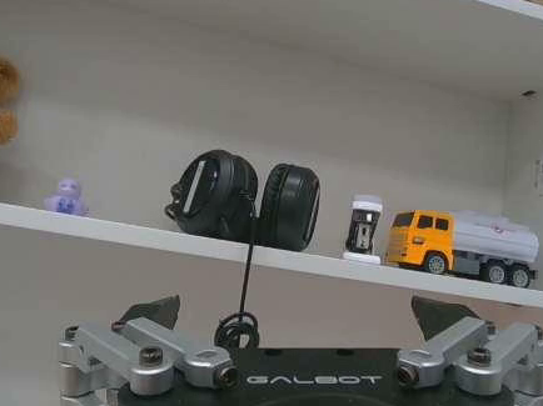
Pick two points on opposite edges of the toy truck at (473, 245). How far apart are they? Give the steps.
True size ~ 19.9 cm
Edge pixels: (391, 232), (536, 255)
Size in the image = sqrt((536 - 391)**2 + (255 - 232)**2) = 147 px
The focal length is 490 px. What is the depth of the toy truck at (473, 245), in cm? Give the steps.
Depth = focal length * true size / size in the image = 490 * 19.9 / 147 = 66.3 cm
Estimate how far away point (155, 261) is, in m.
0.682
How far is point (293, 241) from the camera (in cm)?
52.2
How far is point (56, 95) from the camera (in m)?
0.684
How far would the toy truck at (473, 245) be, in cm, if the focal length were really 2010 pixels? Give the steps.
Depth = focal length * true size / size in the image = 2010 * 19.9 / 147 = 272.1 cm
